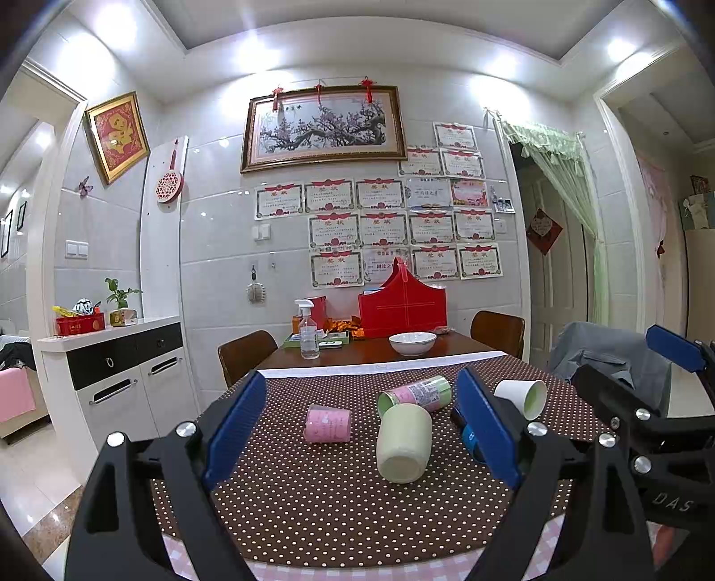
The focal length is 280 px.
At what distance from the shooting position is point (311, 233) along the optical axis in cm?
145.6

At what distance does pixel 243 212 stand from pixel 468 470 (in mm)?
1573

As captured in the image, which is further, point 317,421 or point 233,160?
point 233,160

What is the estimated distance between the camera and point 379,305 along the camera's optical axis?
1.29 metres

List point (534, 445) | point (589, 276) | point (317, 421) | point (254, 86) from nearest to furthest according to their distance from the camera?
1. point (534, 445)
2. point (317, 421)
3. point (254, 86)
4. point (589, 276)

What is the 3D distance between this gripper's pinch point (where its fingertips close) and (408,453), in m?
0.22

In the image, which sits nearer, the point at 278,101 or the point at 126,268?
the point at 126,268

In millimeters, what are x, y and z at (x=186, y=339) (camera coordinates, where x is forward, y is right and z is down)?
(1439, -1062, 247)

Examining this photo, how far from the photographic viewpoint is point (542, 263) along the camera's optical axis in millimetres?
2158

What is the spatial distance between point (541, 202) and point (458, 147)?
1.21 metres

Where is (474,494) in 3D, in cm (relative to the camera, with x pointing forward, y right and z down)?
(25.3, 14.1, 23.8)

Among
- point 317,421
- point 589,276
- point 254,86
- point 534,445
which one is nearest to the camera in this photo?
point 534,445

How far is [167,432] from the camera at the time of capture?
1.07 meters

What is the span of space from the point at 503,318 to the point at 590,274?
1.46 m

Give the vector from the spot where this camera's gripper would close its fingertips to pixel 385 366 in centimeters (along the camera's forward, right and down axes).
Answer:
(68.0, 7.8, 16.7)

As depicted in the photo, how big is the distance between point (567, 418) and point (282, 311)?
1373 millimetres

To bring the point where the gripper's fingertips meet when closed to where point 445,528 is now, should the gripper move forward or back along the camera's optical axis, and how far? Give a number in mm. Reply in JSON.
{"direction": "forward", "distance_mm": 75}

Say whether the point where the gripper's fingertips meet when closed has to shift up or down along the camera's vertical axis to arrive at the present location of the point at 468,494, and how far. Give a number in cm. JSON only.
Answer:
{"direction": "down", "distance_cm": 20.3}

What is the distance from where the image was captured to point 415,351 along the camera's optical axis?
0.90 metres

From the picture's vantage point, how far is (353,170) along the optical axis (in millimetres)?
1448

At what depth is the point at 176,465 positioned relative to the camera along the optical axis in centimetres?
5.3

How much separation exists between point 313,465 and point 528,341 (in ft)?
5.56

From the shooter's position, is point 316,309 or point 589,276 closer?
point 316,309

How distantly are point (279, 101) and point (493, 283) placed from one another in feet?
5.80

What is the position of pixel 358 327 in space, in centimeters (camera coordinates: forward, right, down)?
(135.7, -0.4, 13.9)

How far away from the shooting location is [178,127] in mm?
1374

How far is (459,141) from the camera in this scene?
4.811ft
